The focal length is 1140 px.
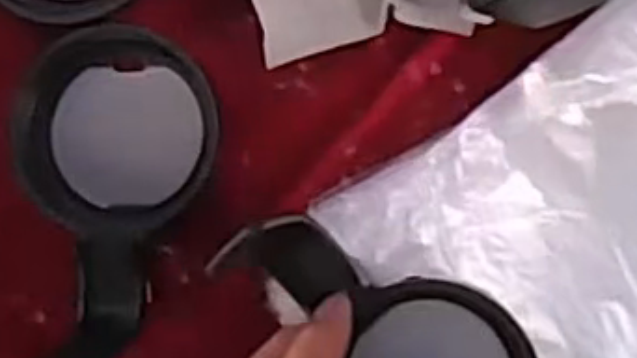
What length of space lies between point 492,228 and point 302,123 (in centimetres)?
7.5

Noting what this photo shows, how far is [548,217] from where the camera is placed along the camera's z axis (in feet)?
1.252

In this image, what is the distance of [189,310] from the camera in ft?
1.343

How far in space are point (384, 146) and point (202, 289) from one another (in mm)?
83

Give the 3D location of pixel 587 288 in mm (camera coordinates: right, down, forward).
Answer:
(90, 36, 382)

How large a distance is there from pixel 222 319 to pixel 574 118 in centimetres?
14.3

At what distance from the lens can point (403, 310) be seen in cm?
39.6

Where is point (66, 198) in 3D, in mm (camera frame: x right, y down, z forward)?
(-89, 7, 402)

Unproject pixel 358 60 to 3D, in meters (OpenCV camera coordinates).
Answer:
(0.014, -0.041, 0.392)

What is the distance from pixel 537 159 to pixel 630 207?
34 mm

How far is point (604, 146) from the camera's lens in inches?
14.77

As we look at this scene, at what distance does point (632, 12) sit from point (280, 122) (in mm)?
125

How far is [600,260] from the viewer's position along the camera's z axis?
38.0 centimetres

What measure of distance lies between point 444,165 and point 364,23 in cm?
5.5

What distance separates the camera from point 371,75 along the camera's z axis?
392 millimetres

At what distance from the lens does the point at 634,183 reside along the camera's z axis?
0.375 meters

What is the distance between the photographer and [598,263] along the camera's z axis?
1.248 ft

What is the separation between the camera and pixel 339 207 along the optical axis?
0.395 m
